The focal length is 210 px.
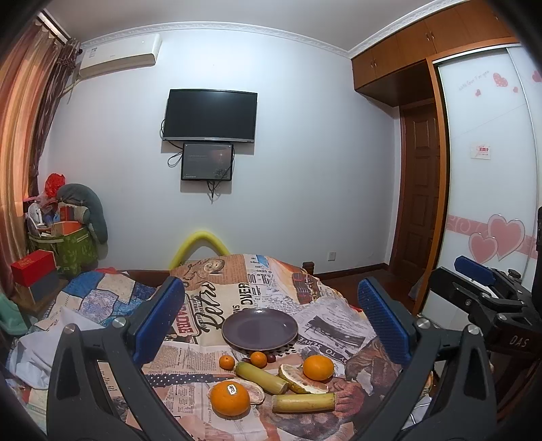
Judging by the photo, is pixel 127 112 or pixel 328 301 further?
pixel 127 112

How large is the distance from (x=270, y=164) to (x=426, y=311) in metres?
1.713

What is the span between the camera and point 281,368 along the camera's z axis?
33.3cm

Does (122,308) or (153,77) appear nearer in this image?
(122,308)

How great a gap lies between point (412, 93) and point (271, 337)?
2.356m

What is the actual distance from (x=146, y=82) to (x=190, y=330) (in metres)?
1.850

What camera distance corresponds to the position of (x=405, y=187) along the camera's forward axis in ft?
6.547

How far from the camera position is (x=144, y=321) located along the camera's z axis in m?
0.068

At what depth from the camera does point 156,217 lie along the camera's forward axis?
1.490m

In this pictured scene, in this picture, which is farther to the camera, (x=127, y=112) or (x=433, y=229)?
(x=433, y=229)

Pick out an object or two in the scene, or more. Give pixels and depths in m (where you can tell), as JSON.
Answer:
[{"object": "cloth", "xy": [209, 298], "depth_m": 0.632}, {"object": "empty dark purple plate", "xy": [259, 328], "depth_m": 0.494}, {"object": "sticker", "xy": [232, 389], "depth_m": 0.241}, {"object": "red box", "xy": [32, 268]}, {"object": "wardrobe", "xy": [491, 169]}]

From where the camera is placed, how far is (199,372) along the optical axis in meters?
0.312

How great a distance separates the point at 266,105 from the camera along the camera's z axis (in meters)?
1.588

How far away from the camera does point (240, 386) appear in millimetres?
254

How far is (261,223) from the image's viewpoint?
176.3 cm

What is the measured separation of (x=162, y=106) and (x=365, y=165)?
6.579 feet

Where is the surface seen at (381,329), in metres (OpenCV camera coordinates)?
(0.053, 0.053, 0.080)

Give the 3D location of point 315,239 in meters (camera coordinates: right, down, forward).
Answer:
(0.413, 0.197, 1.954)
